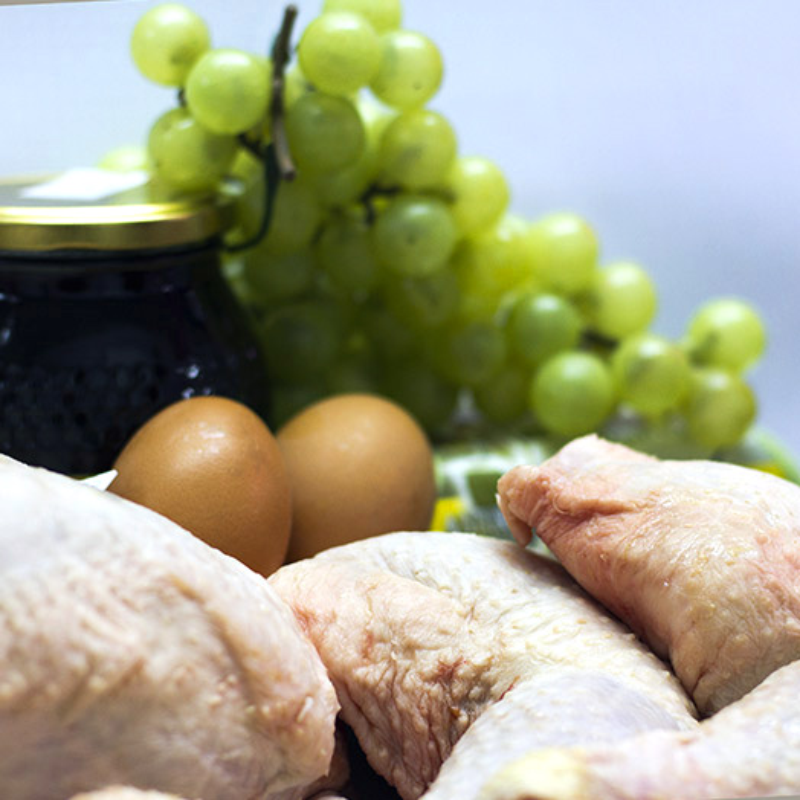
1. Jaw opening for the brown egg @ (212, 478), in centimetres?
From the image, the width of the brown egg @ (212, 478) is estimated at 5 centimetres.
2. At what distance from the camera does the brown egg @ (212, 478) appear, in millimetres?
The distance between the lens and the brown egg @ (212, 478) is 436 millimetres.
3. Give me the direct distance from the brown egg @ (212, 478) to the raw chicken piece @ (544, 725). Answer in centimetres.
The estimated distance from the raw chicken piece @ (544, 725) to the brown egg @ (212, 478) is 13 centimetres.
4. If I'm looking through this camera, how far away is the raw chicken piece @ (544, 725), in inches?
From the viewpoint of this photo, the raw chicken piece @ (544, 725) is 13 inches away.
